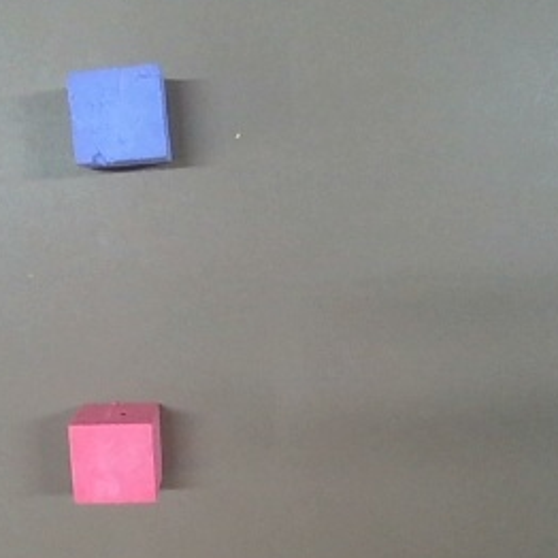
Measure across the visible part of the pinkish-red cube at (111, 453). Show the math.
Physical span: about 6.6 cm
Edges: (69, 453), (162, 453)
Span in pixels = 162 - 69 = 93 px
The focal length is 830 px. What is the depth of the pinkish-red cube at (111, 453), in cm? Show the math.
Distance = focal length * physical span / span in pixels = 830 * 6.6 / 93 = 58.9 cm
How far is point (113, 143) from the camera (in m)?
0.537
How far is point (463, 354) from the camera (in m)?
0.618
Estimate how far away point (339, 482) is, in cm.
64.2
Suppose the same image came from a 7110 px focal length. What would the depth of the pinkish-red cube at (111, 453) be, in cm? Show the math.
Distance = focal length * physical span / span in pixels = 7110 * 6.6 / 93 = 504.6 cm
